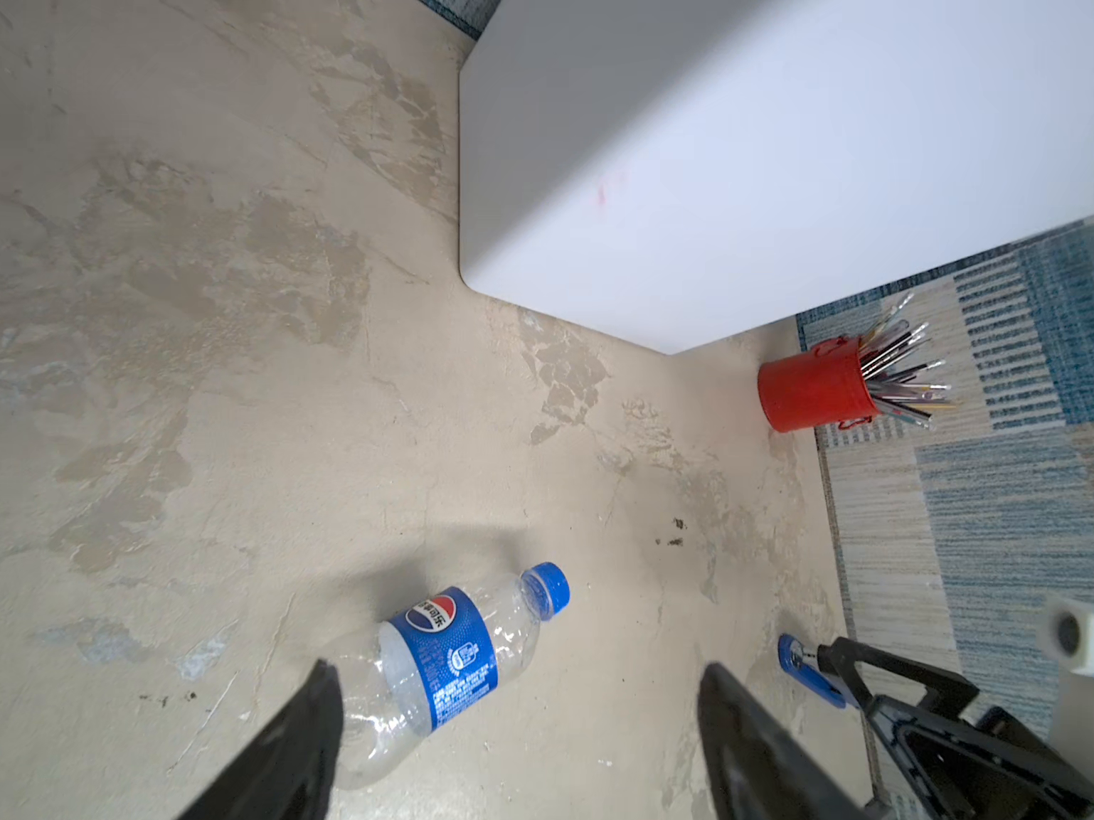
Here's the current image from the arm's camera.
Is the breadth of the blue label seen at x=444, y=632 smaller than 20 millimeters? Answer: No.
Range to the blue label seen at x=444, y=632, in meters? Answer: 0.245 meters.
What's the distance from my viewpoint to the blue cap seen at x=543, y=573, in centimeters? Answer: 30.2 centimeters.
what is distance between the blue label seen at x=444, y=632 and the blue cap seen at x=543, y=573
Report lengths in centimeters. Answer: 7.9 centimeters.
